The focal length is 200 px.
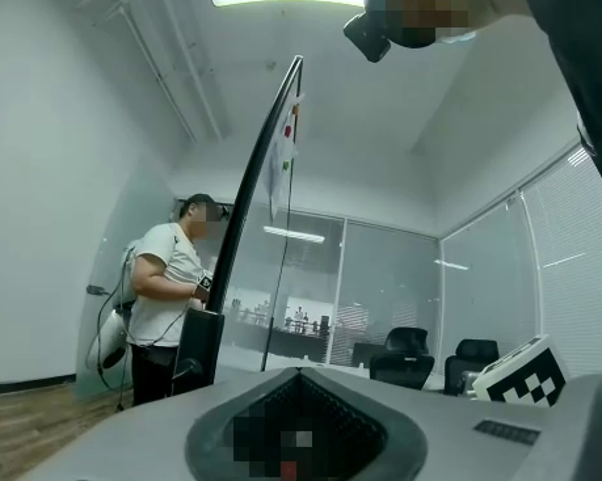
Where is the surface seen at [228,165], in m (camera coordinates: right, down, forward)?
(-1.040, -1.110, 2.771)

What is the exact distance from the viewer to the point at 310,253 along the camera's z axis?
2.194 metres

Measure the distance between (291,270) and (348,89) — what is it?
2.368 metres

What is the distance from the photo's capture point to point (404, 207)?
2.465 metres

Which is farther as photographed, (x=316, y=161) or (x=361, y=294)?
(x=316, y=161)

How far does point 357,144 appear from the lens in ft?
9.454

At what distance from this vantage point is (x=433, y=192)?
262.1 cm

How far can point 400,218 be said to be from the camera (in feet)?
7.872

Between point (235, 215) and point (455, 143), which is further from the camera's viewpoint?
point (455, 143)

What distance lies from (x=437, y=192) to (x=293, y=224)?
7.108 ft

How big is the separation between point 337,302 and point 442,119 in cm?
287.1

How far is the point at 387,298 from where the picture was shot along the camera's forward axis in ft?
6.634

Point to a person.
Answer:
[167, 308]

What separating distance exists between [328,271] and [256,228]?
6.179 feet

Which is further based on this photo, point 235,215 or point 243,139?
point 243,139

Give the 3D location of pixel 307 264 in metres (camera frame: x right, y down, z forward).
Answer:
(0.072, 0.257, 2.150)

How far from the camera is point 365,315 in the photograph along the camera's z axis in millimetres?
1952

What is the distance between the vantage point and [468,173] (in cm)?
201.4
